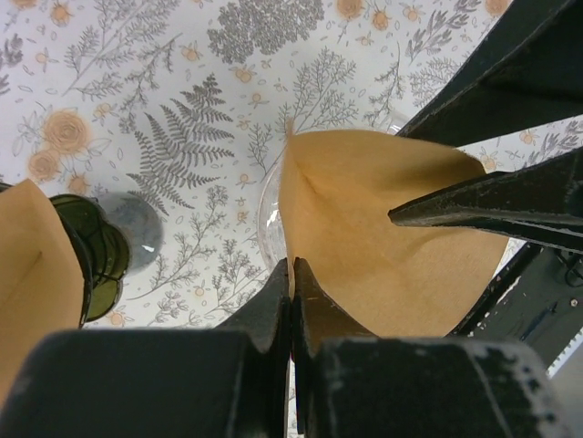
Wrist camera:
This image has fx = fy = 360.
Give the depth of the surface at (528, 236) relative to the camera. [inches]
4.9 inches or so.
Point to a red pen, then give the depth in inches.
This image doesn't seem to have a red pen in it.
Depth reading at the paper at (383, 247) in inches?
I'd say 6.4 inches.
